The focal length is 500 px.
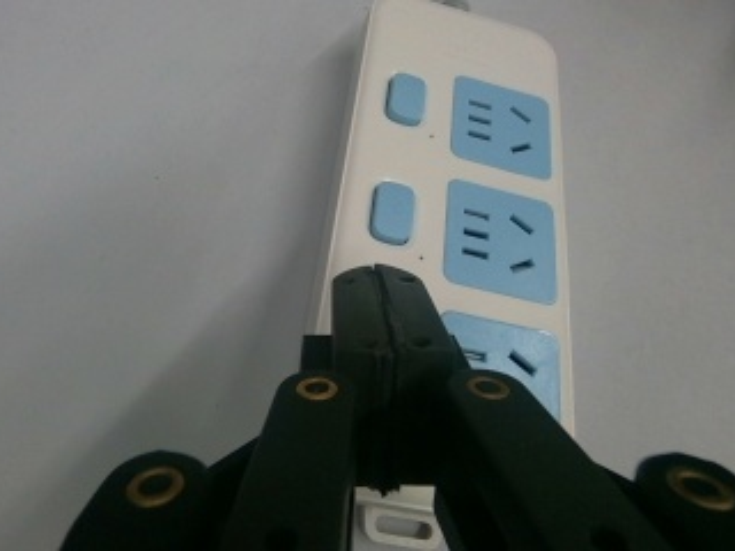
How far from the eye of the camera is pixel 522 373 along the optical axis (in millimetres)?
132

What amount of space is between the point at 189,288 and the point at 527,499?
118mm

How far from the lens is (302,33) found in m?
0.196

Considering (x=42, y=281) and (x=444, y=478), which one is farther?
(x=42, y=281)

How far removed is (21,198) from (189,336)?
6.7cm

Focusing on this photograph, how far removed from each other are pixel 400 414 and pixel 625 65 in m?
0.230

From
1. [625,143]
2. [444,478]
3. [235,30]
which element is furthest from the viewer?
[625,143]

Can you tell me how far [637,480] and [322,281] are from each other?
8.4 cm

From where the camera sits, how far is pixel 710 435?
17.3 cm

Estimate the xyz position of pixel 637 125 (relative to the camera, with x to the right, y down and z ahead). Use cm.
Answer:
(11.6, -6.5, 22.5)

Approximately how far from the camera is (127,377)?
13.1 cm

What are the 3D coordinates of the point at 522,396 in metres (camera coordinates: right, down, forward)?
(0.021, 0.017, 0.071)

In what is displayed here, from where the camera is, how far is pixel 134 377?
13.2 cm

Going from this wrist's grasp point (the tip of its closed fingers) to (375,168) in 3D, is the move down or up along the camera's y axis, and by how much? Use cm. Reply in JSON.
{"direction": "up", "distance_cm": 3.8}

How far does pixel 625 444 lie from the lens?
0.164 metres

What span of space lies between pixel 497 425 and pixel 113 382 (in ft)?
0.355

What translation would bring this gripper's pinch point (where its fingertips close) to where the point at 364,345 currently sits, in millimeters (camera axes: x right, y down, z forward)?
(-1, 5, -33)

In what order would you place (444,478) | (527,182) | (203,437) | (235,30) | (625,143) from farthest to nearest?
(625,143), (235,30), (527,182), (203,437), (444,478)

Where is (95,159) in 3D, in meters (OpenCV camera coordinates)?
(-0.088, -0.037, 0.153)

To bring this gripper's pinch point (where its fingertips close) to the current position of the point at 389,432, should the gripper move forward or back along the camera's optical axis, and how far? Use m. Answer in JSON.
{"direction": "back", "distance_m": 0.034}

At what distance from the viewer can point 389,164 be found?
0.147m

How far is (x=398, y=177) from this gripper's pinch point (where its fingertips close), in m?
0.049

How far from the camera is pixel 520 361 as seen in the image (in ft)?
0.437

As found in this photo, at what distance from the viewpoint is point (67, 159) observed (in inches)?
5.91

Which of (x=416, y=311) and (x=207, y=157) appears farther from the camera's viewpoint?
(x=207, y=157)

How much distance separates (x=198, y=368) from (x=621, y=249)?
0.518 feet

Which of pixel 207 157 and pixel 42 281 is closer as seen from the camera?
pixel 42 281
